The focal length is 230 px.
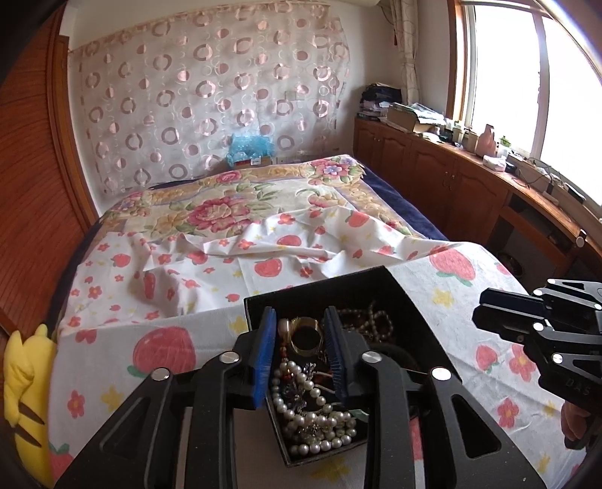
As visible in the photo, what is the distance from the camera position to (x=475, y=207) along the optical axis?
1.013 meters

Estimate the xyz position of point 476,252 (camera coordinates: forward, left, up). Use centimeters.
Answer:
(30.2, -29.2, 0.6)

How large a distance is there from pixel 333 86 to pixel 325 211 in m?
1.478

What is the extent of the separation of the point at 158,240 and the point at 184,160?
3.824 feet

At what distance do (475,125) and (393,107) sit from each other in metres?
0.720

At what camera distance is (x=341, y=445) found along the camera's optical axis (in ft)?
0.386

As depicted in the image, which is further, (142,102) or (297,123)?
(297,123)

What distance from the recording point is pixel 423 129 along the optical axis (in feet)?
4.185

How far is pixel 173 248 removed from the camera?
0.730 meters

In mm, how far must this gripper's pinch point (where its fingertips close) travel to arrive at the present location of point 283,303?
56

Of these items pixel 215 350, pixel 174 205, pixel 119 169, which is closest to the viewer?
pixel 215 350

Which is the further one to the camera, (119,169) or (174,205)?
(119,169)

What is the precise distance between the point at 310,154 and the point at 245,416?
203.7cm

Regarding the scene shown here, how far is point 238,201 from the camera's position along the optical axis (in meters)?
0.985

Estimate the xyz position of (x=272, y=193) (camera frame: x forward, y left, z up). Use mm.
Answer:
(1030, 126, 288)

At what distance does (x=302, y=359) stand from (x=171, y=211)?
1.002 m

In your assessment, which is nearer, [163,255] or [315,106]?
[163,255]

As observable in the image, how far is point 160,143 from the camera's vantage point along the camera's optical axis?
4.692 ft

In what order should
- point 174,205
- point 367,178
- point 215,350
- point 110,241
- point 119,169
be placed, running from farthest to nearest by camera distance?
point 119,169 > point 367,178 > point 174,205 > point 110,241 > point 215,350

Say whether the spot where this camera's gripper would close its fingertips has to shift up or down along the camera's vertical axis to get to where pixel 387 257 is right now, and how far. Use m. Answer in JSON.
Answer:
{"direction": "up", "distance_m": 0.032}

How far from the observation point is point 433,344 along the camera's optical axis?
144mm

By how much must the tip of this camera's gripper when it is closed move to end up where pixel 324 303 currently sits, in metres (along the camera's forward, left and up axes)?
(0.068, -0.021, -0.007)

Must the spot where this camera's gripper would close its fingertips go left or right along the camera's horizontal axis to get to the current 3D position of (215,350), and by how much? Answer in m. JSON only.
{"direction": "left", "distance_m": 0.081}

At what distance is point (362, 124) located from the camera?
179.0cm

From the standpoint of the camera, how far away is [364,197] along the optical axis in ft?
3.321

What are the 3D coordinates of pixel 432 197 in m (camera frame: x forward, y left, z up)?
(1.326, -0.876, 0.387)

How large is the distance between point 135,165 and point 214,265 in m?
1.554
